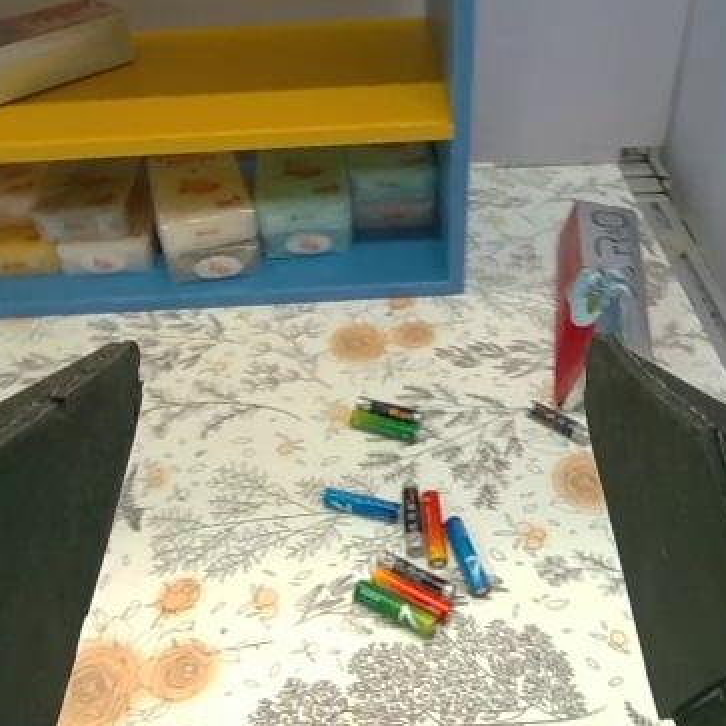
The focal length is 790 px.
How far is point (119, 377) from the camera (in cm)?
13.6
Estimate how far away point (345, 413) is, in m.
0.50
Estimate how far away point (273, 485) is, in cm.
45.7
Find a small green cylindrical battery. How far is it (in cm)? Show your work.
Position in the image: (371, 595)
Opposite edges: (357, 587), (434, 630)
Size in the image = sqrt((434 - 357)^2 + (630 - 587)^2) = 88 px
Real size ≈ 4.3 cm
Depth = focal length * real size / size in the image = 790 * 4.3 / 88 = 38.6 cm
